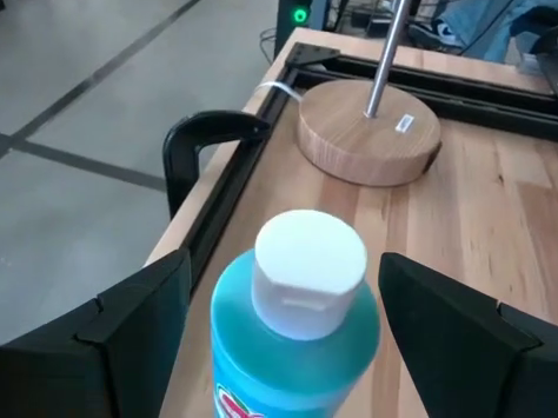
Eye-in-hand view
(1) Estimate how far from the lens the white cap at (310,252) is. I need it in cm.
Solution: It's roughly 9.2 cm from the lens.
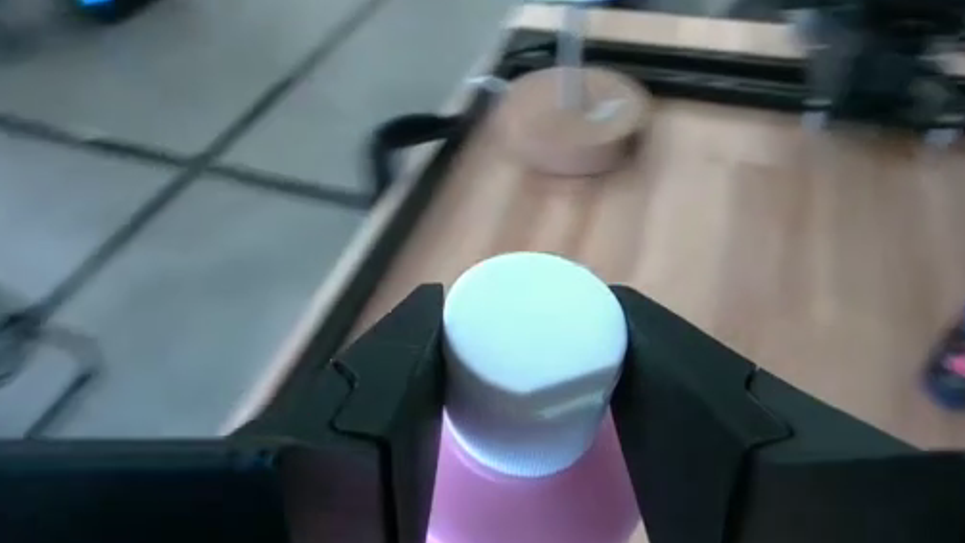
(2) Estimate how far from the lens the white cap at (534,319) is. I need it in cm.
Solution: It's roughly 9.0 cm from the lens.
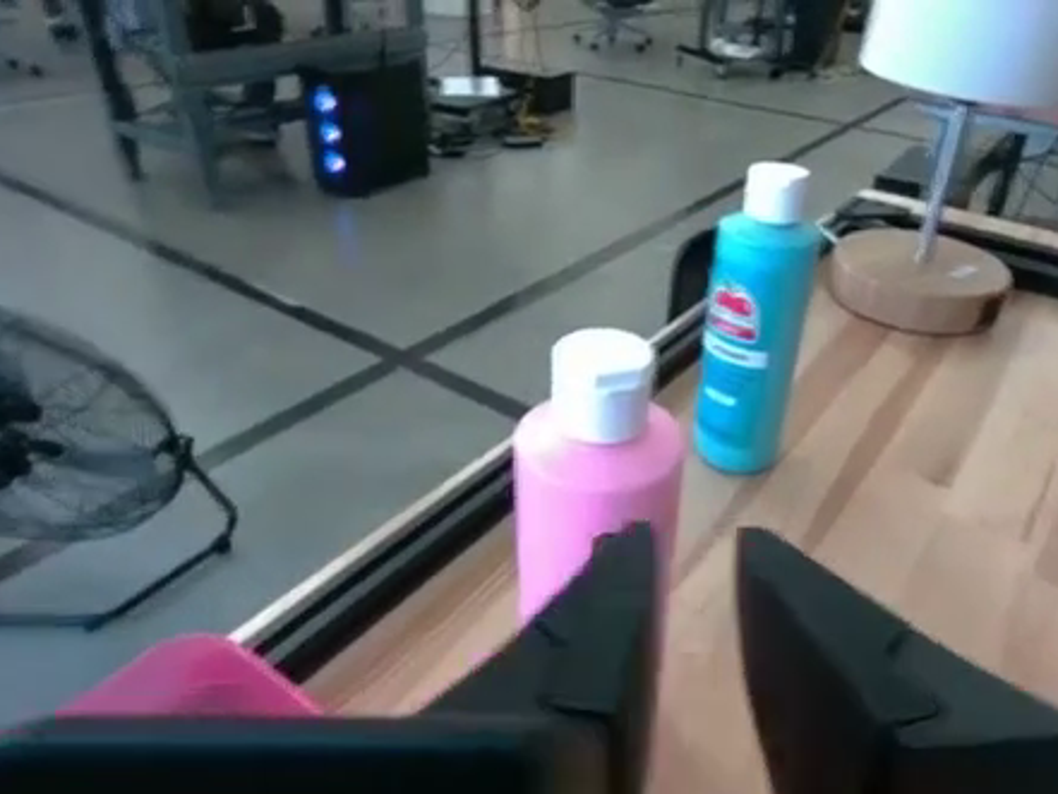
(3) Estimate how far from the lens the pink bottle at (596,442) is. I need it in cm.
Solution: It's roughly 21.3 cm from the lens.
